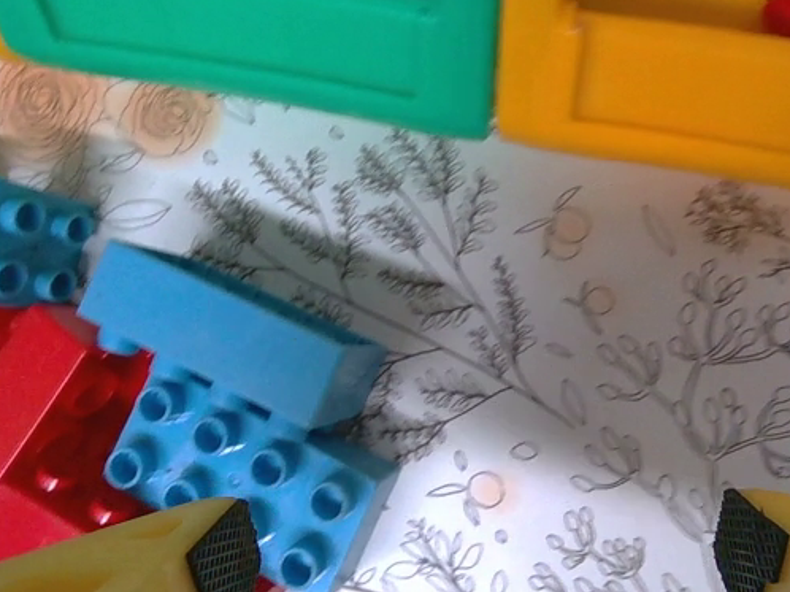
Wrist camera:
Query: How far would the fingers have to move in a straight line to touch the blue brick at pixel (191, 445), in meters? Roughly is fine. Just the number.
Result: 0.08
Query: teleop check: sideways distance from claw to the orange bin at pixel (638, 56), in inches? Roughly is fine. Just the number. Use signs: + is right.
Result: 1
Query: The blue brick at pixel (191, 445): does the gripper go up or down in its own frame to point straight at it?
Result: down
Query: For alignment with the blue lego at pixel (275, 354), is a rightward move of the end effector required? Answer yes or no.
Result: No
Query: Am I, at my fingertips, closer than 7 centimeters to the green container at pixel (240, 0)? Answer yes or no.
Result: No
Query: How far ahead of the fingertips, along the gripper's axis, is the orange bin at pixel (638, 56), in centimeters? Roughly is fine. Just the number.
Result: 5
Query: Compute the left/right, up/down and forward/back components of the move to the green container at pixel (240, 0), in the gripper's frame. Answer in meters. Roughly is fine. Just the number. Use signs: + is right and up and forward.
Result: -0.05, 0.07, 0.08
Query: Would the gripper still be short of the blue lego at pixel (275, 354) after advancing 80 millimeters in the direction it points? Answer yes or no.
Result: No
